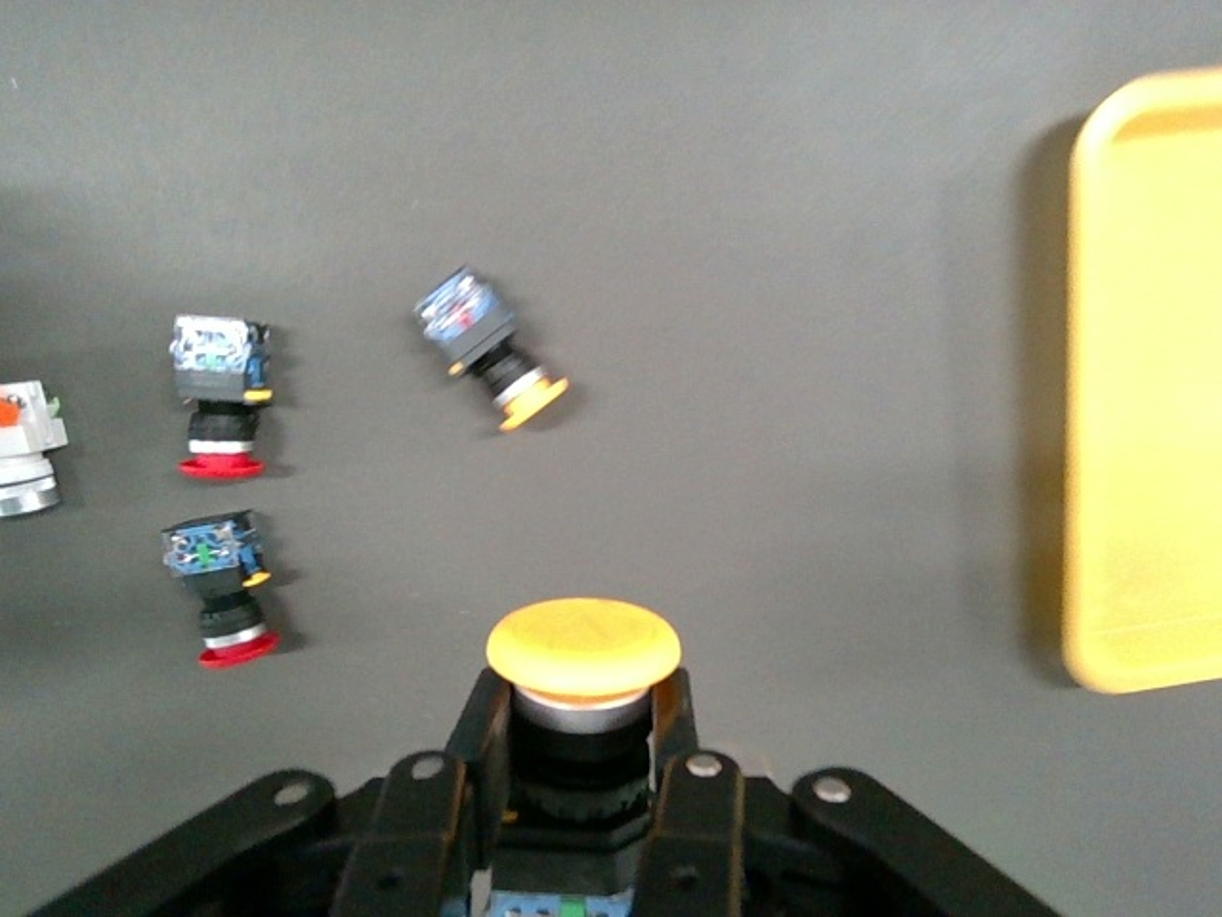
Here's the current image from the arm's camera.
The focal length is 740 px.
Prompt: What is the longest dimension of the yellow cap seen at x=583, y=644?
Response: Approximately 3.9 centimetres.

